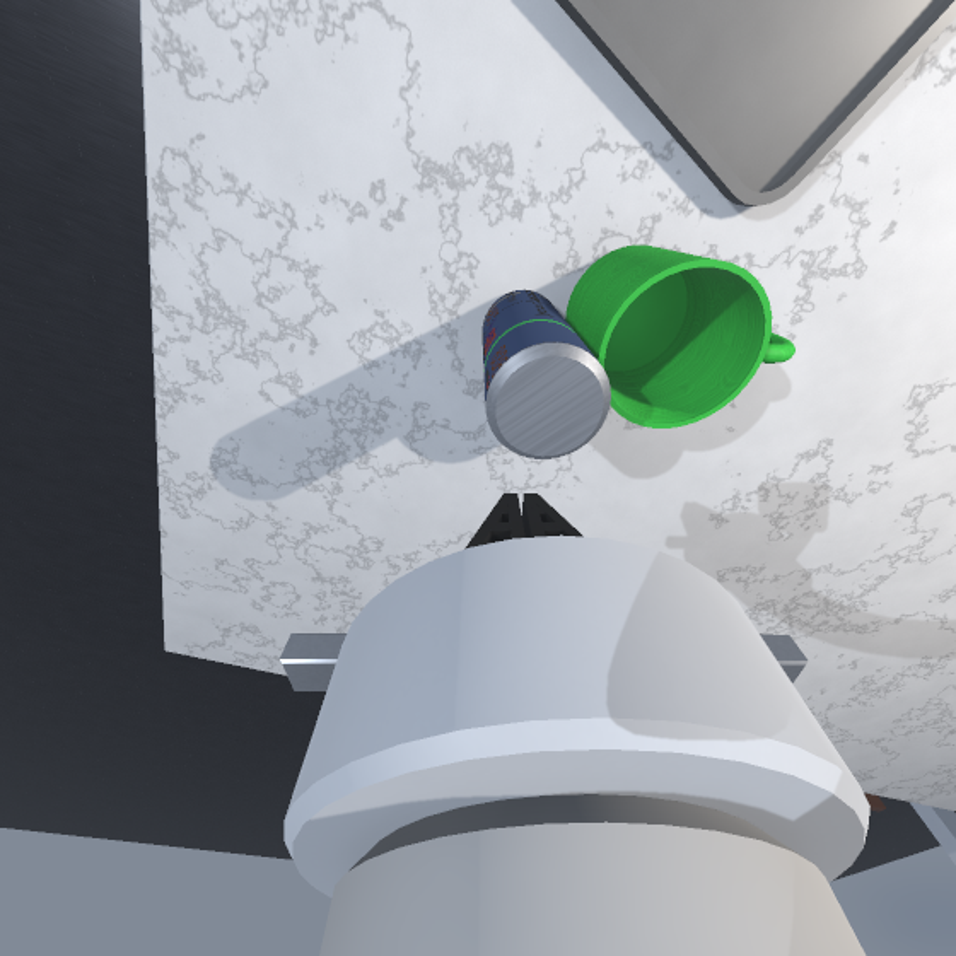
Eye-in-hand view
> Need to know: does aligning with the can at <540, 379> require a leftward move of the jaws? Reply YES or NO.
NO
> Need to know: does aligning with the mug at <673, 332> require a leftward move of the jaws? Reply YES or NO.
NO
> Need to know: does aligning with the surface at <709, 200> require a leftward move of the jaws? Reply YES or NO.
NO
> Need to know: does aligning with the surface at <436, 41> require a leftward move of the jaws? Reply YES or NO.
YES
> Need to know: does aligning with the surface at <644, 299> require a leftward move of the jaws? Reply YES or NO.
NO
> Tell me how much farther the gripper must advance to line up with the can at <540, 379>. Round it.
~0.07m
